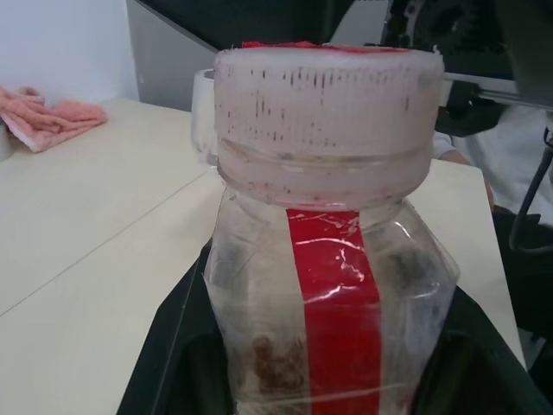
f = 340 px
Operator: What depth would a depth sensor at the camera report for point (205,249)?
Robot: 7.3 cm
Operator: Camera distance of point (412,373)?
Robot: 6.0 cm
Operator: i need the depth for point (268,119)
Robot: 5.6 cm
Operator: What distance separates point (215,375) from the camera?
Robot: 6.0 cm
